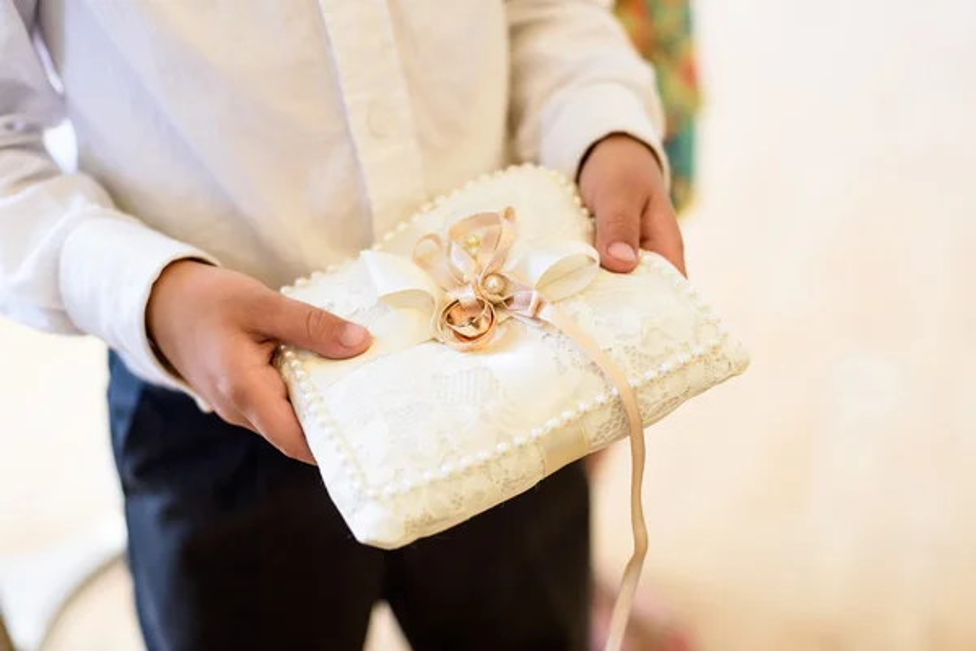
> What is the Euclidean distance between the ribbon loop at (480, 277) and the surface at (153, 173)?
(a) 11 cm
(b) 22 cm
(c) 15 cm
c
> What is the Euclidean distance between the surface at (143, 17) and the surface at (397, 108)?
(a) 11 cm
(b) 19 cm
a
> please estimate depth for the ribbon loop at (480, 277)
(a) 58 cm
(b) 126 cm
a
> What's the z-distance of the surface at (480, 228) from the camera?
(a) 35 cm
(b) 60 cm
(c) 182 cm
(d) 105 cm
b
> please estimate depth for the surface at (153, 173)
(a) 246 cm
(b) 124 cm
(c) 62 cm
c
> What distance separates the surface at (397, 108) from the camera?
(a) 63 cm
(b) 115 cm
(c) 210 cm
a
> Tell me the distance from the viewpoint to the surface at (143, 17).
(a) 115 cm
(b) 162 cm
(c) 82 cm
(d) 58 cm
d
